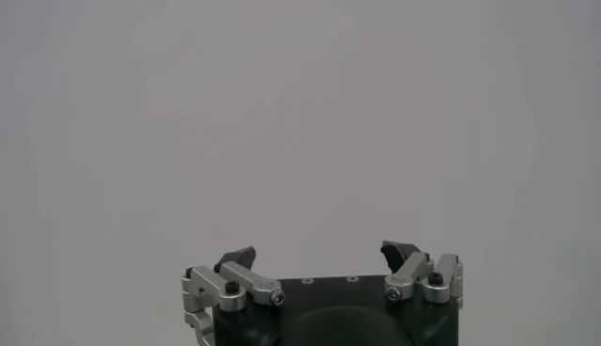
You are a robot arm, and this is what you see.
[INFO] camera depth of the surface at (130, 149): 54 cm
[INFO] the surface at (538, 283) camera distance: 42 cm
[INFO] straight-line distance the surface at (538, 283) to the surface at (173, 65): 65 cm
[INFO] range to the surface at (367, 236): 45 cm
[INFO] distance the surface at (412, 49) to the surface at (218, 237): 43 cm
[INFO] the surface at (225, 268) ↔ the surface at (367, 236) distance: 31 cm
[INFO] the surface at (173, 65) z distance from camera: 53 cm
[INFO] the surface at (412, 49) z distance from camera: 46 cm
